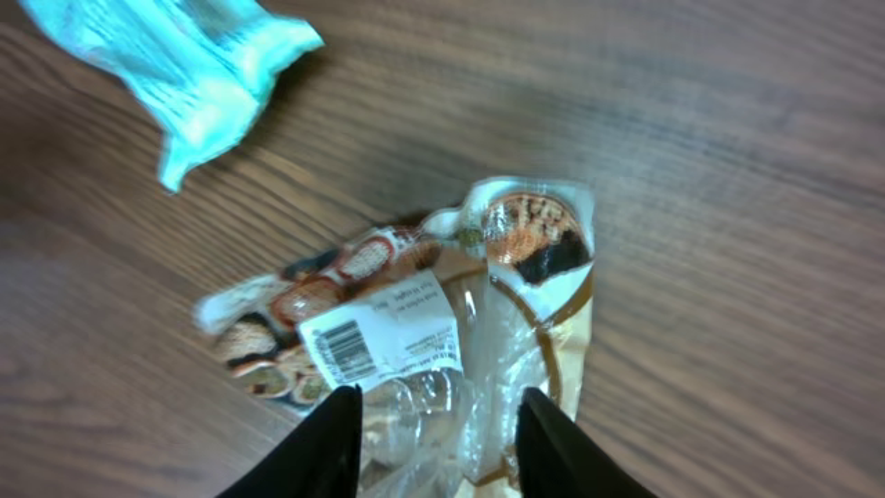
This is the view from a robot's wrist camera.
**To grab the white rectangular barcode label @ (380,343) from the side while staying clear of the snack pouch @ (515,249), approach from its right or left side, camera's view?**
left

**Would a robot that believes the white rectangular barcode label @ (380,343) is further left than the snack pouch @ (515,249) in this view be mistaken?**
no

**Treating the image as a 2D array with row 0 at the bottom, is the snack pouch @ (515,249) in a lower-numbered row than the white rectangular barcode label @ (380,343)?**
no

